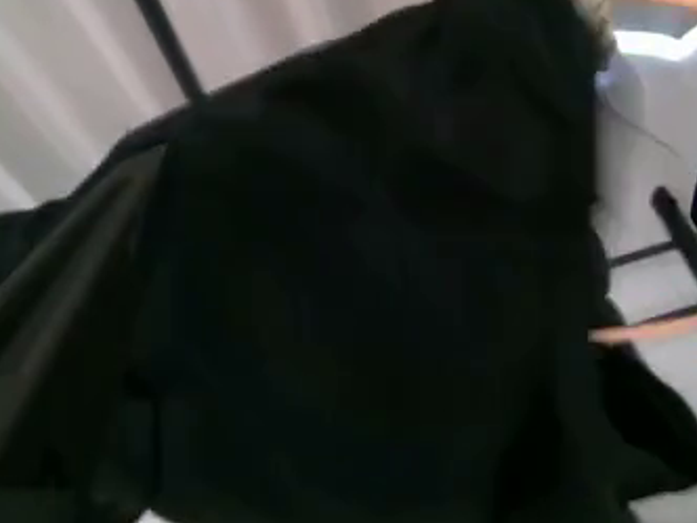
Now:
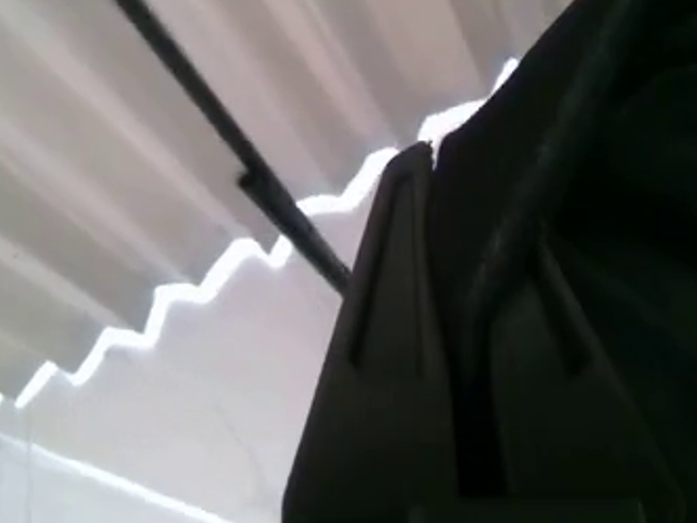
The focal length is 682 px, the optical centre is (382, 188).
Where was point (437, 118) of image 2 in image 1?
hidden
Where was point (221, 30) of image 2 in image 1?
out of view
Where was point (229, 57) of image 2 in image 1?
out of view
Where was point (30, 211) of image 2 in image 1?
out of view
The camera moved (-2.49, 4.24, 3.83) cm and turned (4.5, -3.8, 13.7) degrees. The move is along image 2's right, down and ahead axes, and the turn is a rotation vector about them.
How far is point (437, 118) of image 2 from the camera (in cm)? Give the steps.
In image 1: hidden, so can't triangulate
Depth ≈ 158.0 cm
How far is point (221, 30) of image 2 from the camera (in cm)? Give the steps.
In image 1: out of view, so can't triangulate
Depth ≈ 123.3 cm
